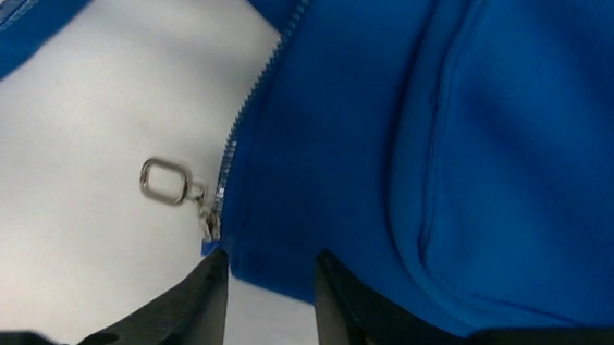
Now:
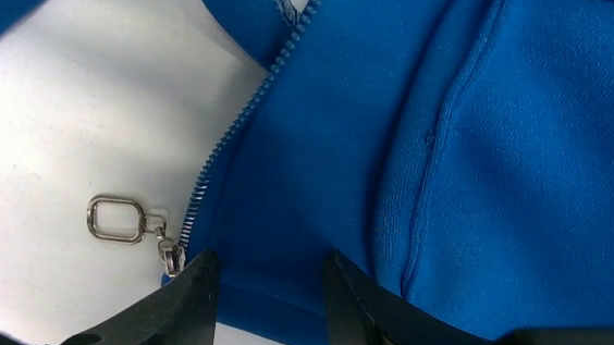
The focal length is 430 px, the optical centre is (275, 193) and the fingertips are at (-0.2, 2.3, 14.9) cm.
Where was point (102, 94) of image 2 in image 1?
[153, 66]
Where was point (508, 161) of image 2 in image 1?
[513, 118]
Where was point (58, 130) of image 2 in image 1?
[117, 100]
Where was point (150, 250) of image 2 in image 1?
[191, 215]
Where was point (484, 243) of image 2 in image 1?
[495, 203]
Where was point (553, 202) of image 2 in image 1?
[560, 158]
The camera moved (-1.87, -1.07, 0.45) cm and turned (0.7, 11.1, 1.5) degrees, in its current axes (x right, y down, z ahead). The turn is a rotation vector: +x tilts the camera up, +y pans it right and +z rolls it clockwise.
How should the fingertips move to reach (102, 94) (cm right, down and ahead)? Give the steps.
Match in image 1: (153, 66)
Lens distortion: small
Without the rotation = (153, 66) rotated by (-0.7, -11.1, -1.5) degrees = (54, 66)
Disparity in x = 54 - 102 = -48 px
Pixels from centre = 54 - 275 = -221 px
Depth = (focal length * move right - pixels from centre * move ahead) / disparity = (430 * (-1.87) - (-221) * 0.45) / (-48) = (-804.1 - (-99.45)) / (-48) = -704.65 / (-48) = 14.7 cm
Right of the camera = (x - centre x) * depth / focal length = (102 - 275) * 14.7 / 430 = -5.9 cm
Down from the camera = (y - centre y) * depth / focal length = (94 - 193) * 14.7 / 430 = -3.4 cm
From the fingertips = (right, down, depth) - fingertips = (-5.9, -3.4, 14.7) - (-0.2, 2.3, 14.9) = (-5.7, -5.7, -0.2) cm
Would the fingertips close on that exact spot? no
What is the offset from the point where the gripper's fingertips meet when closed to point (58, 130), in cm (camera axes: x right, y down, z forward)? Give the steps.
Match in image 1: (117, 100)
Lens distortion: small
Without the rotation = (117, 100) rotated by (-0.7, -11.1, -1.5) degrees = (12, 102)
Disparity in x = 12 - 58 = -46 px
Pixels from centre = 12 - 275 = -263 px
Depth = (focal length * move right - pixels from centre * move ahead) / disparity = (430 * (-1.87) - (-263) * 0.45) / (-46) = (-804.1 - (-118.35)) / (-46) = -685.75 / (-46) = 14.9 cm
Right of the camera = (x - centre x) * depth / focal length = (58 - 275) * 14.9 / 430 = -7.5 cm
Down from the camera = (y - centre y) * depth / focal length = (130 - 193) * 14.9 / 430 = -2.2 cm
From the fingertips = (right, down, depth) - fingertips = (-7.5, -2.2, 14.9) - (-0.2, 2.3, 14.9) = (-7.3, -4.5, 0.0) cm
Would the fingertips close on that exact spot? no
